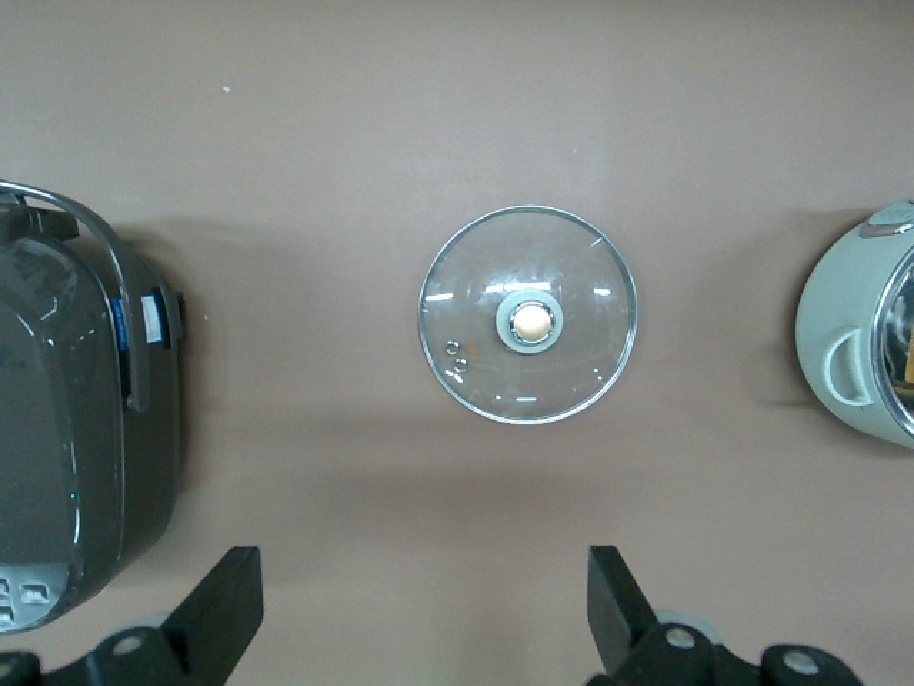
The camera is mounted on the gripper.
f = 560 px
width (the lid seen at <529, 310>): 9.4 inches
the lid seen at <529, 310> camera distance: 22.1 inches
